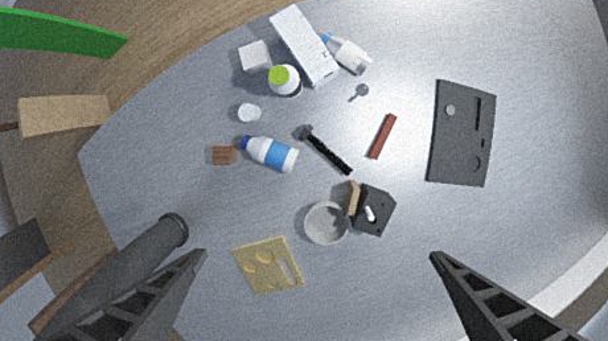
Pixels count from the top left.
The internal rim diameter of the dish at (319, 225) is 8.1 cm.
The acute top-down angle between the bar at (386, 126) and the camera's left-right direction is 67 deg.
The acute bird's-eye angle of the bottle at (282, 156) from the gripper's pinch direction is 22 deg.
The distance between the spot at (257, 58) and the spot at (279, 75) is 10.4 cm.
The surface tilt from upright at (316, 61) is 90 deg.
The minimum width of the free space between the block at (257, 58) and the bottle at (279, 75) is 3.0 cm.
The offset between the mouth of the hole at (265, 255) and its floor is 1.0 cm.
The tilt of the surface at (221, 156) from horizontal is 1 deg.
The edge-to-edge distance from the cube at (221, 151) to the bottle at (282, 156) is 2.1 cm.
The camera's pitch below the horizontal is 77 deg.
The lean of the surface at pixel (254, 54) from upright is 90 deg.
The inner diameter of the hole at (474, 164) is 3.8 cm.
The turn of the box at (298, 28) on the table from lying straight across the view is 57 deg.
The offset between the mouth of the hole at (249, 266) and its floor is 0.9 cm.
